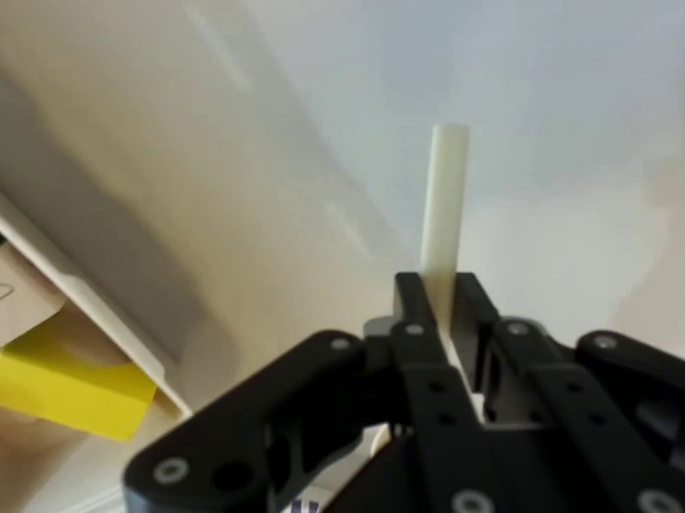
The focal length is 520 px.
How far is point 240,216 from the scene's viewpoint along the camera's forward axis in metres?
0.213

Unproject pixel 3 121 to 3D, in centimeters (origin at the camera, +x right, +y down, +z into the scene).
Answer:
(-12.4, -4.9, 19.0)

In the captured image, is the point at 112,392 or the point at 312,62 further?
the point at 112,392

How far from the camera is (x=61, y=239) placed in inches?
8.48

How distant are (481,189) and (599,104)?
51mm

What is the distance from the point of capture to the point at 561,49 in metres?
0.183

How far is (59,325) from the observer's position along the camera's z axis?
224 millimetres

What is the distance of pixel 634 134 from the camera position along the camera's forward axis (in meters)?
0.200

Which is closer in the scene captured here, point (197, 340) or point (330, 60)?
point (330, 60)

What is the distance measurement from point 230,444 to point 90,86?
0.151 m

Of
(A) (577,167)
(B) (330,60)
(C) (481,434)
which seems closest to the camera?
(C) (481,434)

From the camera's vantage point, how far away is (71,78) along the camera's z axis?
0.602 feet

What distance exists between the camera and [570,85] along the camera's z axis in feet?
0.622

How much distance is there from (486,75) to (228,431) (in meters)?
0.153

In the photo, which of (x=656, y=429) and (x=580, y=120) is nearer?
(x=656, y=429)

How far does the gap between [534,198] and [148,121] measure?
152mm

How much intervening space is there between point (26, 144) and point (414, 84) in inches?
5.71

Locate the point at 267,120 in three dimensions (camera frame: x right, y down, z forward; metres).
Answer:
(-0.028, -0.050, 0.193)

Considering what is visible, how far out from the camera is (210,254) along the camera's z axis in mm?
222

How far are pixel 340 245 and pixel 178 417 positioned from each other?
129 mm

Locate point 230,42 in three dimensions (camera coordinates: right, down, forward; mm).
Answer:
(-38, -73, 179)

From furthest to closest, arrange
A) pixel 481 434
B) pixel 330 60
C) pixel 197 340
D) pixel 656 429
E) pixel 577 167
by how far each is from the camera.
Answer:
pixel 197 340
pixel 577 167
pixel 330 60
pixel 656 429
pixel 481 434

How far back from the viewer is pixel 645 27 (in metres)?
0.180
